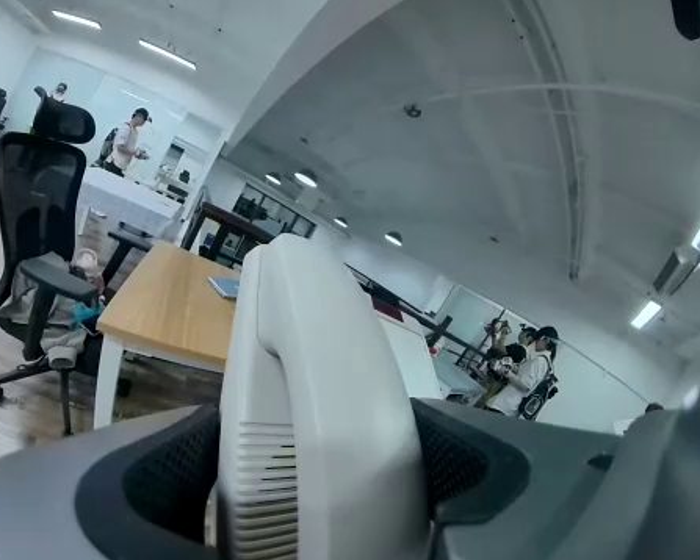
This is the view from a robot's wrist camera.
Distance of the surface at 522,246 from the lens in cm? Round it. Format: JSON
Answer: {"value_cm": 456}
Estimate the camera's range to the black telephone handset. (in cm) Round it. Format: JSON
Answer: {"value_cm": null}
